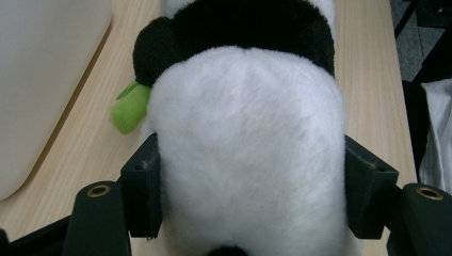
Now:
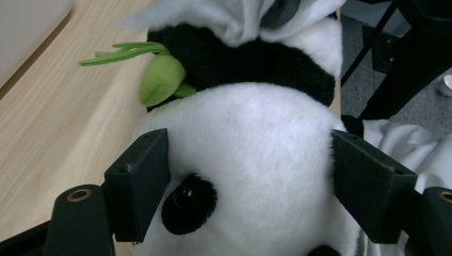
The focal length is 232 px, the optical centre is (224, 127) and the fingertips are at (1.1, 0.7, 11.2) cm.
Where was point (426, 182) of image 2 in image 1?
out of view
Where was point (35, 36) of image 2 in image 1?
[87, 51]
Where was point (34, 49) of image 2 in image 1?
[88, 62]
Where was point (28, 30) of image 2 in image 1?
[81, 47]
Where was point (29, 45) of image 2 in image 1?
[83, 60]
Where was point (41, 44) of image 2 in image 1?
[92, 57]
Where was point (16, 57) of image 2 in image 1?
[76, 73]
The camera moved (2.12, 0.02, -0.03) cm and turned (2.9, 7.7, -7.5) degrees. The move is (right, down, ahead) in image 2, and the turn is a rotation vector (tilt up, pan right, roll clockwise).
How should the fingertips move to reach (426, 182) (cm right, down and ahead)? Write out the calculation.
Match in image 1: out of view, so can't triangulate
Estimated depth ≈ 24.3 cm
Right of the camera ≈ 21.4 cm
Down from the camera ≈ 5.9 cm
Offset = (right, down, depth) - fingertips = (21.4, 5.9, 24.3) - (1.1, 0.7, 11.2) = (20.3, 5.2, 13.1) cm
Between the fingers? no
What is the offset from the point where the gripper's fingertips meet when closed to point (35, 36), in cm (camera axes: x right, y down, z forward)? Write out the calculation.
Match in image 1: (87, 51)
Lens distortion: small
With the camera's turn undone = (87, 51) rotated by (-2.9, -7.7, 7.5) degrees = (56, 37)
Disparity in x = 56 - 35 = 21 px
Pixels from centre = 56 - 224 = -168 px
Depth = (focal length × move right - pixels from centre × move ahead) / disparity = (232 × 2.12 - (-168) × (-0.03)) / 21 = (491.84 - 5.04) / 21 = 486.8 / 21 = 23.2 cm
Right of the camera ≈ -19.2 cm
Down from the camera ≈ -9.2 cm
Offset = (right, down, depth) - fingertips = (-19.2, -9.2, 23.2) - (1.1, 0.7, 11.2) = (-20.3, -9.9, 12.0) cm
Between the fingers? no
